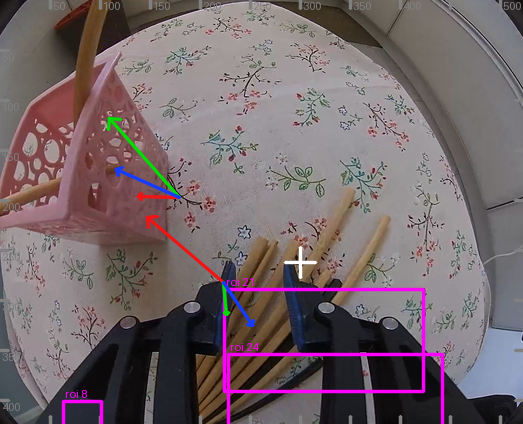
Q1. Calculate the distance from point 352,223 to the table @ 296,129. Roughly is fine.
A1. approximately 9 centimetres

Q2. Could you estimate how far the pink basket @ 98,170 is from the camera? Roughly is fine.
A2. approximately 6 centimetres

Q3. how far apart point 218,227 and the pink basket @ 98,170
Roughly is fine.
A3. approximately 9 centimetres

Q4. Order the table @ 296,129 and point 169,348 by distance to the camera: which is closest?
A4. point 169,348

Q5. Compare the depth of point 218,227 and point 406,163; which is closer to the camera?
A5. point 218,227

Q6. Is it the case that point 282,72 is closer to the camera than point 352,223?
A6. nope

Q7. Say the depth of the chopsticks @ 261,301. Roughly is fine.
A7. approximately 13 centimetres

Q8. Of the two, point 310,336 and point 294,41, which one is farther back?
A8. point 294,41

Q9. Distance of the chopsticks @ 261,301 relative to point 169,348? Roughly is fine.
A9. approximately 9 centimetres

